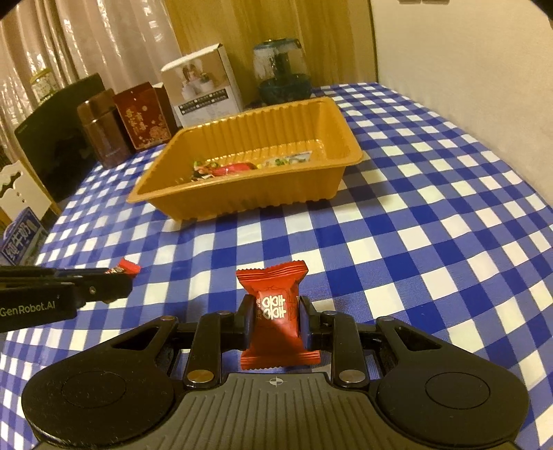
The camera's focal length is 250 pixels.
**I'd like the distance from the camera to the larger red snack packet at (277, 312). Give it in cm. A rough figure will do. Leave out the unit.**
13

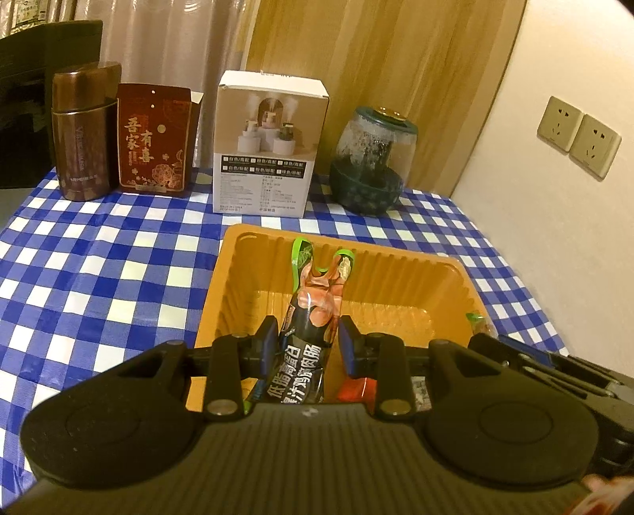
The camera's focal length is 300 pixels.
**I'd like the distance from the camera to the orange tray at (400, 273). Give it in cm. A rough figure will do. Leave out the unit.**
32

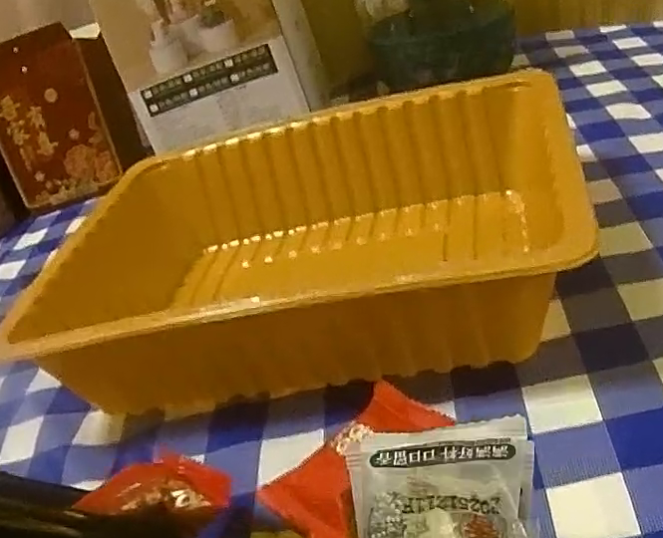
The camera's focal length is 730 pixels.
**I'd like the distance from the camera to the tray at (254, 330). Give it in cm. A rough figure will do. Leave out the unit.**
30

